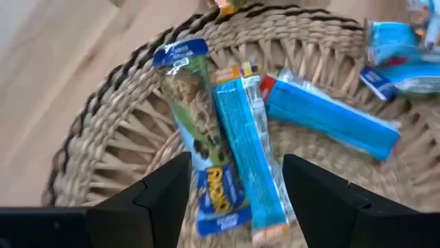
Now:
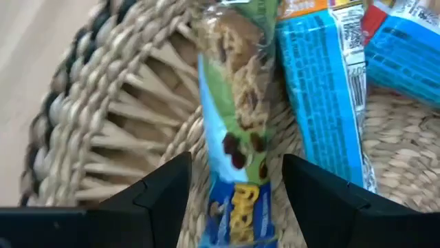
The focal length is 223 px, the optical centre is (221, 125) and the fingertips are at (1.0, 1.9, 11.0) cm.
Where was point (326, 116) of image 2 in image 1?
[244, 140]
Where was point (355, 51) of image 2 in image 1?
[257, 101]
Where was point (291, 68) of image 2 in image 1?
[222, 112]
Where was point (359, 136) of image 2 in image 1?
[264, 151]
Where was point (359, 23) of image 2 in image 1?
[257, 85]
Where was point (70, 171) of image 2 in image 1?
[79, 188]
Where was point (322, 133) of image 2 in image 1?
[243, 152]
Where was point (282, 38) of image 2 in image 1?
[215, 95]
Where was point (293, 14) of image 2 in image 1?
[221, 80]
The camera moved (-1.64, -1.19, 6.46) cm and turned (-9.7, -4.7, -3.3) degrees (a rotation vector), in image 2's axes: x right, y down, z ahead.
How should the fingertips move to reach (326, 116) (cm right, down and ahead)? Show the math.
In image 1: (244, 140)
Lens distortion: small
Without the rotation = (244, 140) rotated by (9.7, 4.7, 3.3) degrees = (263, 104)
Parallax in x = 263 - 326 = -63 px
Pixels from centre = 263 - 221 = 42 px
Depth = (focal length * move right - pixels from centre * move ahead) / parallax = (223 * (-1.64) - 42 * 6.46) / (-63) = (-365.72 - 271.32) / (-63) = -637.04 / (-63) = 10.1 cm
Right of the camera = (x - centre x) * depth / focal length = (326 - 221) * 10.1 / 223 = 4.8 cm
Down from the camera = (y - centre y) * depth / focal length = (116 - 125) * 10.1 / 223 = -0.4 cm
Offset = (right, down, depth) - fingertips = (4.8, -0.4, 10.1) - (1.0, 1.9, 11.0) = (3.8, -2.3, -0.9) cm
Between the fingers? no
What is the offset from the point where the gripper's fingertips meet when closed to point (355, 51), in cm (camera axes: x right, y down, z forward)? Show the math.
In image 1: (257, 101)
Lens distortion: small
Without the rotation = (257, 101) rotated by (9.7, 4.7, 3.3) degrees = (280, 64)
Parallax in x = 280 - 355 = -75 px
Pixels from centre = 280 - 221 = 59 px
Depth = (focal length * move right - pixels from centre * move ahead) / parallax = (223 * (-1.64) - 59 * 6.46) / (-75) = (-365.72 - 381.14) / (-75) = -746.86 / (-75) = 10.0 cm
Right of the camera = (x - centre x) * depth / focal length = (355 - 221) * 10.0 / 223 = 6.0 cm
Down from the camera = (y - centre y) * depth / focal length = (51 - 125) * 10.0 / 223 = -3.3 cm
Offset = (right, down, depth) - fingertips = (6.0, -3.3, 10.0) - (1.0, 1.9, 11.0) = (5.0, -5.2, -1.0) cm
Between the fingers? no
